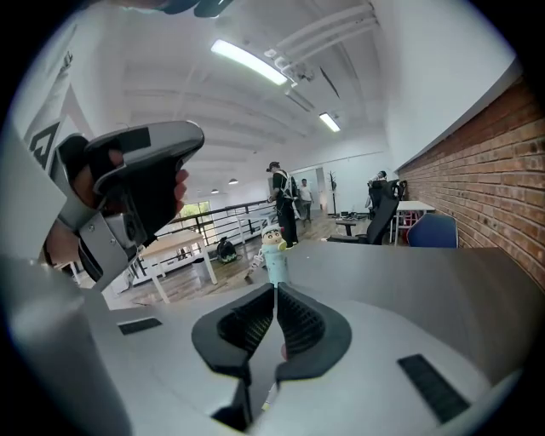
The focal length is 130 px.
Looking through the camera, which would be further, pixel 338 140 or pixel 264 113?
pixel 338 140

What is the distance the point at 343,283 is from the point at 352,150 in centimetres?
549.4

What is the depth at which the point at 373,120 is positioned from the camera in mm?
3174

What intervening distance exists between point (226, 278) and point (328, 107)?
4146 millimetres

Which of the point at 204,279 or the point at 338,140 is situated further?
the point at 338,140

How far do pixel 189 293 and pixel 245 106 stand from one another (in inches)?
165.32

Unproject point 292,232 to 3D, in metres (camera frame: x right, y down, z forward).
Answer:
(0.344, 0.224, 2.605)

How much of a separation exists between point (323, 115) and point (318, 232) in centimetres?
319.9

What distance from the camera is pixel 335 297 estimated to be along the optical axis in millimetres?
336

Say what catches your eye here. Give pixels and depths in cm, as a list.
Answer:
- small figurine [272,246]: 40.2 cm

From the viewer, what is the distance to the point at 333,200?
515.8 centimetres

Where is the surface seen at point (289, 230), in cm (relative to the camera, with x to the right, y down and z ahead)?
(27.0, 18.6, 255.9)

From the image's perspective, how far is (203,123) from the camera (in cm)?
307.5

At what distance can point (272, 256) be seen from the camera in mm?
406

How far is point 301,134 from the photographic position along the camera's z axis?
4.86m

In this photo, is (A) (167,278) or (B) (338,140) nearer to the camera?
(A) (167,278)

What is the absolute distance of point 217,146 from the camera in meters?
4.80

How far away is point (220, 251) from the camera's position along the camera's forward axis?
2.33 meters
